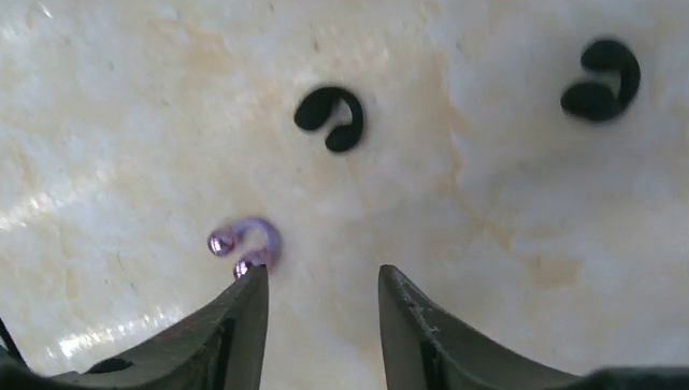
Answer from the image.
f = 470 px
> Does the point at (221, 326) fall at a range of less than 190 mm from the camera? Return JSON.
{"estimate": true}
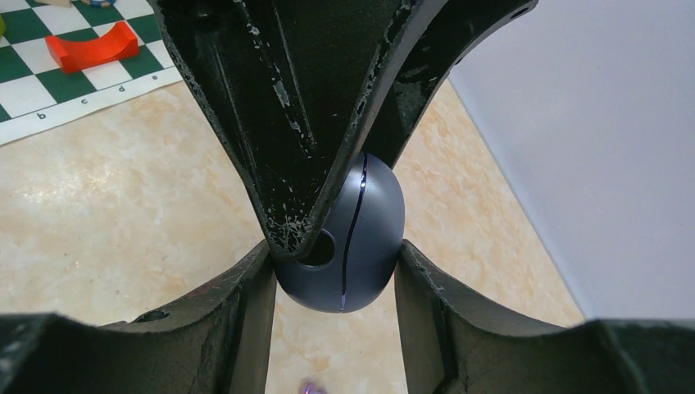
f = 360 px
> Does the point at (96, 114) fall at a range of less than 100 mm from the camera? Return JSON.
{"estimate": false}
